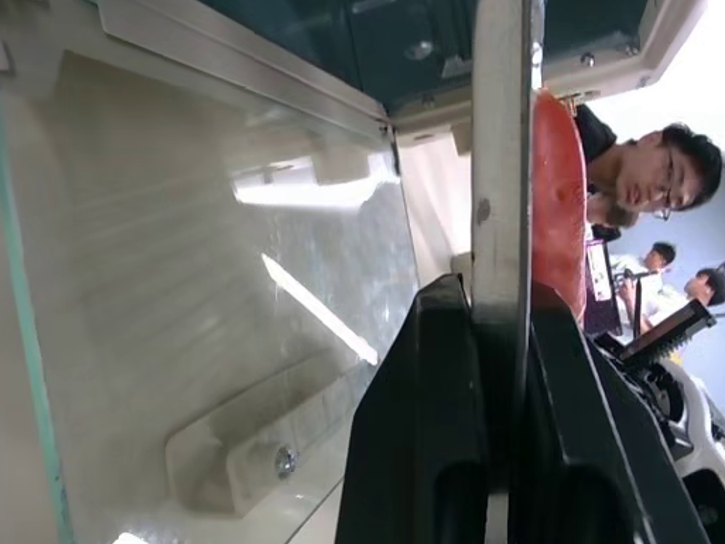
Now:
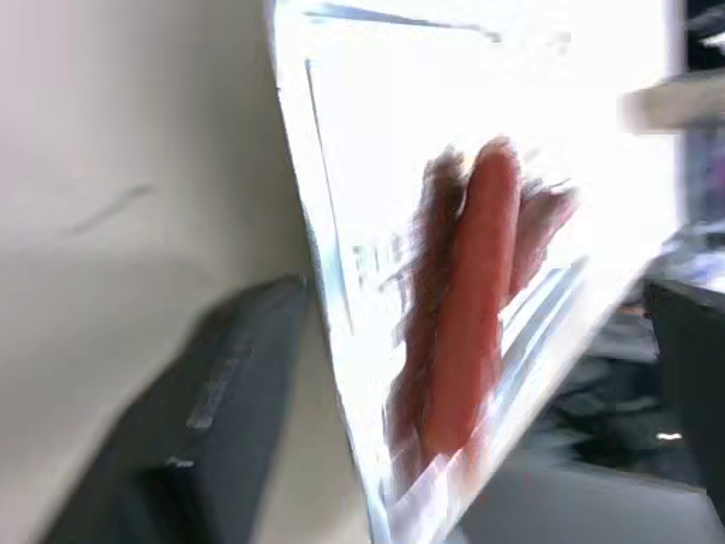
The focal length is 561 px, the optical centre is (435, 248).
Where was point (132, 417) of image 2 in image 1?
on the gripper
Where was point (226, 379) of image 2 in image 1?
on the gripper
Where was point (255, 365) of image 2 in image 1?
on the gripper
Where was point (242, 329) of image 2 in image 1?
on the gripper
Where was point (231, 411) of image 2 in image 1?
on the gripper
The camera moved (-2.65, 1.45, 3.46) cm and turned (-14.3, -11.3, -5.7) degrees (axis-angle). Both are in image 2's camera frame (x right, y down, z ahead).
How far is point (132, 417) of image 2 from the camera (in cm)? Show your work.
Same point in image 1: it moves with the camera, so can't triangulate
Depth by eye ≈ 6.0 cm
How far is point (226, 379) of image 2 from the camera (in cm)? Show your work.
Same point in image 1: it moves with the camera, so can't triangulate
Depth by eye ≈ 6.4 cm
